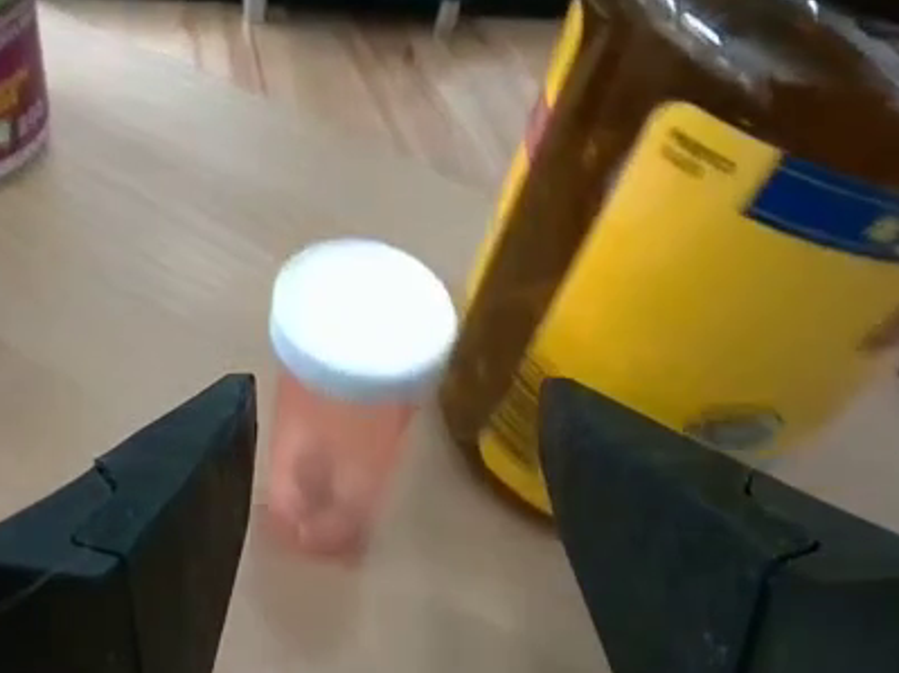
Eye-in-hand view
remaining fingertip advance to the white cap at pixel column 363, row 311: 5 millimeters.
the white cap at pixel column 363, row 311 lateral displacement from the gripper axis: 7 millimeters left.
